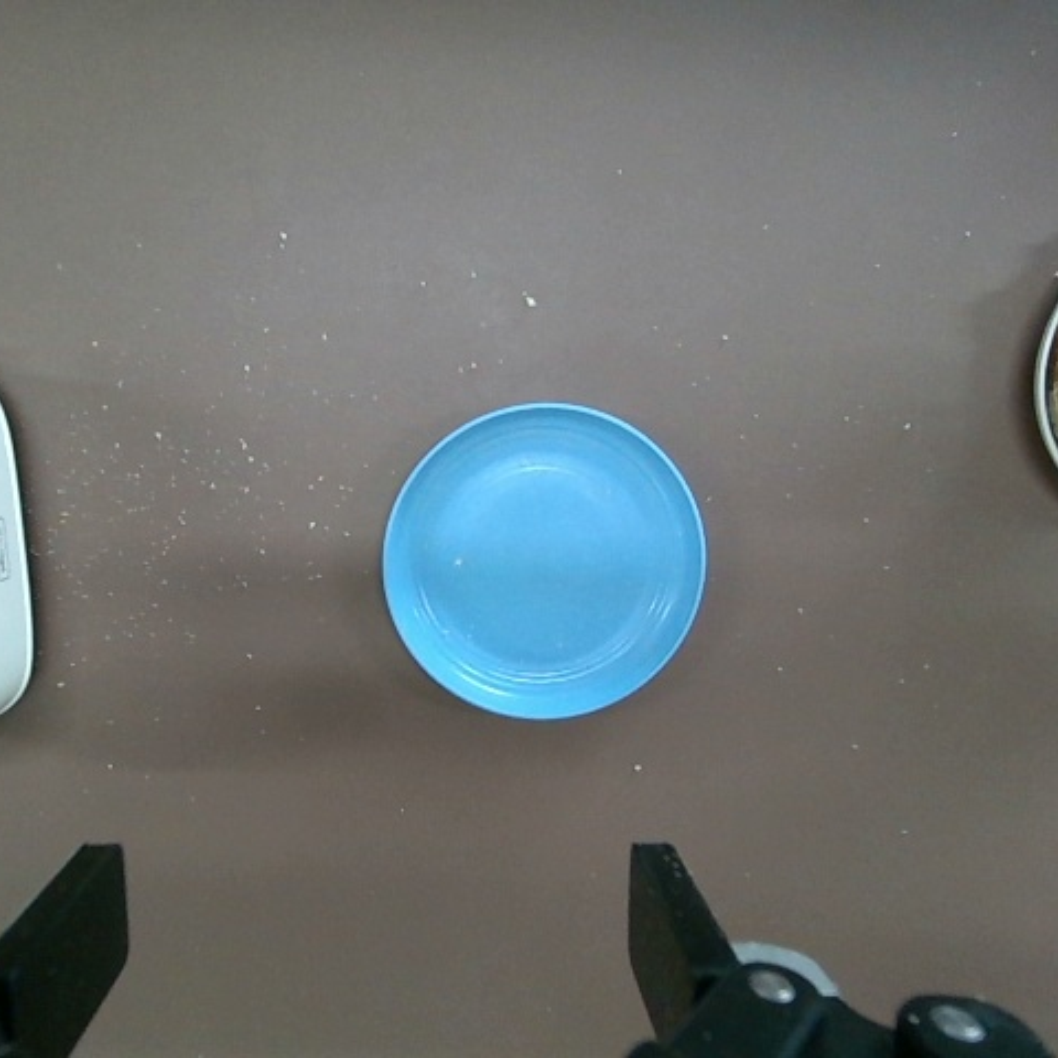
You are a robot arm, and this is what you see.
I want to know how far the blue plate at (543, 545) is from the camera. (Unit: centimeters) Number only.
54.0
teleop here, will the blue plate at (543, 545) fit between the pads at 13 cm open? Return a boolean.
False
